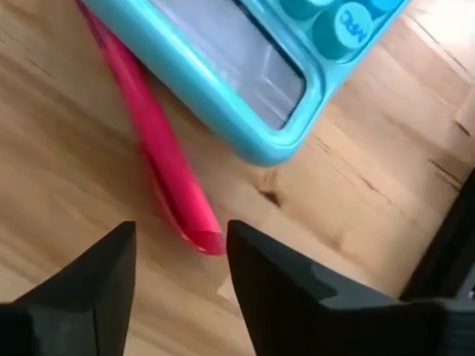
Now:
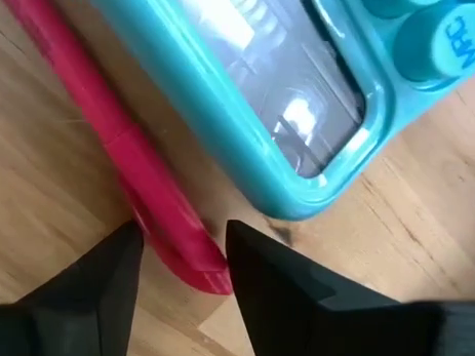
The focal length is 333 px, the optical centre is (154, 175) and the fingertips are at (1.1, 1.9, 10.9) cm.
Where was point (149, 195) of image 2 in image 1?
[163, 171]
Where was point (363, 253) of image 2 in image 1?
[337, 206]
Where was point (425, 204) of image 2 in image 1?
[371, 158]
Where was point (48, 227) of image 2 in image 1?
[83, 215]
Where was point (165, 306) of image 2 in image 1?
[186, 274]
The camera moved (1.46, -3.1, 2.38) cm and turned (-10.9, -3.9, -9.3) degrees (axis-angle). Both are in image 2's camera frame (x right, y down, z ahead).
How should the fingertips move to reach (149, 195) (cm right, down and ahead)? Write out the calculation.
In image 1: (163, 171)
Lens distortion: small
Without the rotation = (163, 171) rotated by (10.9, 3.9, 9.3) degrees = (192, 110)
Parallax in y = 110 - 195 = -85 px
Pixels from centre = 110 - 175 = -65 px
Depth = (focal length × move down - pixels from centre × move ahead) / parallax = (333 × (-3.1) - (-65) × 2.38) / (-85) = (-1032.3 - (-154.7)) / (-85) = -877.6 / (-85) = 10.3 cm
Right of the camera = (x - centre x) × depth / focal length = (149 - 154) × 10.3 / 333 = -0.2 cm
Down from the camera = (y - centre y) × depth / focal length = (195 - 175) × 10.3 / 333 = 0.6 cm
From the fingertips = (right, down, depth) - fingertips = (-0.2, 0.6, 10.3) - (1.1, 1.9, 10.9) = (-1.3, -1.3, -0.6) cm
Between the fingers? maybe
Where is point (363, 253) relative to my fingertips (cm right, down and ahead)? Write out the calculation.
In image 1: (337, 206)
Lens distortion: small
Without the rotation = (337, 206) rotated by (10.9, 3.9, 9.3) degrees = (363, 175)
Parallax in y = 175 - 253 = -78 px
Pixels from centre = 175 - 175 = 0 px
Depth = (focal length × move down - pixels from centre × move ahead) / parallax = (333 × (-3.1) - 0 × 2.38) / (-78) = (-1032.3 - 0) / (-78) = -1032.3 / (-78) = 13.2 cm
Right of the camera = (x - centre x) × depth / focal length = (363 - 154) × 13.2 / 333 = 8.3 cm
Down from the camera = (y - centre y) × depth / focal length = (253 - 175) × 13.2 / 333 = 3.1 cm
From the fingertips = (right, down, depth) - fingertips = (8.3, 3.1, 13.2) - (1.1, 1.9, 10.9) = (7.2, 1.2, 2.3) cm
Between the fingers? no
